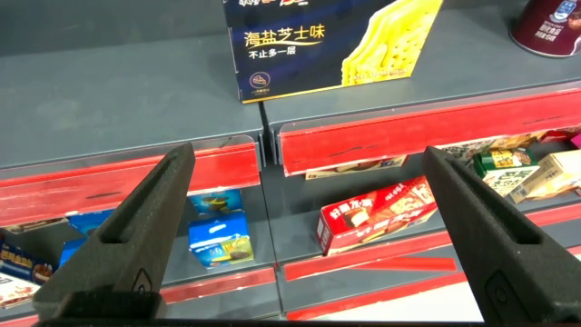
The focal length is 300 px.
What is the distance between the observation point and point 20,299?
0.50 meters

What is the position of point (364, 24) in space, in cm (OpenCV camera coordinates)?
(5.6, -10.5, 22.2)

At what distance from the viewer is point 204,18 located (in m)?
0.33

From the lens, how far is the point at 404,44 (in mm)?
246

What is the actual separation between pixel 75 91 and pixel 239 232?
12.07 inches

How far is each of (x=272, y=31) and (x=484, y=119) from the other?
0.21 meters

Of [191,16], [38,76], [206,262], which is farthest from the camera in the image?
[206,262]

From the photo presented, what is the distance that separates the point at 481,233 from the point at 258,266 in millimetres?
528

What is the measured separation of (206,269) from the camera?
1.826 feet

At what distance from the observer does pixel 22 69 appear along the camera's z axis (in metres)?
0.28

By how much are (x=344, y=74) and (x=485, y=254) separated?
0.20 m

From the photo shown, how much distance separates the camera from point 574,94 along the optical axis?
10.95 inches

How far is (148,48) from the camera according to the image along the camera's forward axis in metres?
0.30

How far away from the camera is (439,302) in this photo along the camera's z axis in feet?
2.44

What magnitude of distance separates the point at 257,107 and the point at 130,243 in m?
0.20

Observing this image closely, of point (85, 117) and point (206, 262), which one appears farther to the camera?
point (206, 262)

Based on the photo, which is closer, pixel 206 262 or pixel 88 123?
pixel 88 123

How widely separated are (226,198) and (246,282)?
0.551 feet

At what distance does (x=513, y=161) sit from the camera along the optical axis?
1.779 ft

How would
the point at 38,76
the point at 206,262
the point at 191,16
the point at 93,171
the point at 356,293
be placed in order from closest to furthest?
the point at 93,171 → the point at 38,76 → the point at 191,16 → the point at 206,262 → the point at 356,293

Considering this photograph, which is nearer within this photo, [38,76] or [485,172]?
[38,76]

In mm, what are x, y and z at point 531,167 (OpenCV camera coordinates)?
(444, 8, 537)

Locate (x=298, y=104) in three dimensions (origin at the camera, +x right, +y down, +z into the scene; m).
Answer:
(0.008, -0.052, 0.259)
